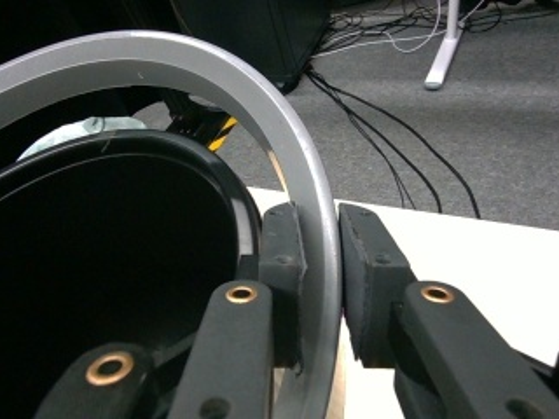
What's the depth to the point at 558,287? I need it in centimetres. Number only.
37
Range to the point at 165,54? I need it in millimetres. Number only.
159
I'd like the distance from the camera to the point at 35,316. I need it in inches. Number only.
11
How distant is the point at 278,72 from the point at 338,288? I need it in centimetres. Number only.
181
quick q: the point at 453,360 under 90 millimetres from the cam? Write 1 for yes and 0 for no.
1
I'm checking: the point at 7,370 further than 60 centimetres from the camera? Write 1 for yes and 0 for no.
0
